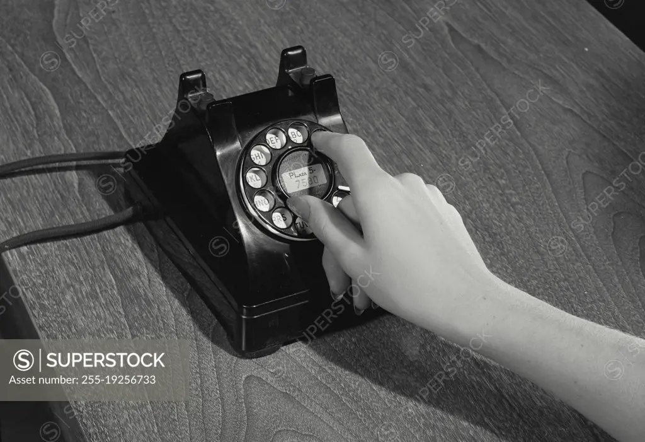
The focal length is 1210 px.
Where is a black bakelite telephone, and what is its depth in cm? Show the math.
Position in the image: (247, 203)
Edge pixels: (203, 72), (268, 351)
Size in the image = sqrt((268 - 203)**2 + (351 - 72)**2) = 286 px
Real size ~ 17.5 cm
Distance = focal length * real size / size in the image = 1210 * 17.5 / 286 = 74.0 cm
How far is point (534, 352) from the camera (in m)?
0.683
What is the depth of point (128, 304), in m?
0.761
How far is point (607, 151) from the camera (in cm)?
91.7
